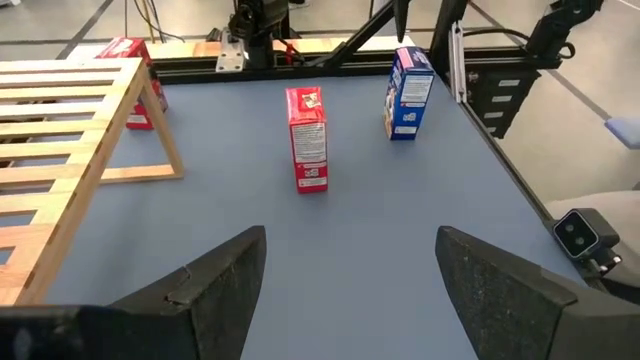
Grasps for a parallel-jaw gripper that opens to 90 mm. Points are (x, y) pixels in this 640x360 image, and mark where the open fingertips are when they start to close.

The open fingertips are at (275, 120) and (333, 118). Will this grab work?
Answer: Yes

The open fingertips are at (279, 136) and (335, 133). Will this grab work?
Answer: Yes

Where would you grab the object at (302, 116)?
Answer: [[279, 127], [330, 124]]

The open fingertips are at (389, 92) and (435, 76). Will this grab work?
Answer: Yes

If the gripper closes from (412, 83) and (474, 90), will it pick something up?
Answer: No

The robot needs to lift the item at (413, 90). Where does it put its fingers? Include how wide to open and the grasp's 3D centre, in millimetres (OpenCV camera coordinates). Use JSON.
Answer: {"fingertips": [[379, 73], [437, 76]], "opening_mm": 85, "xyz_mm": [125, -158, 473]}

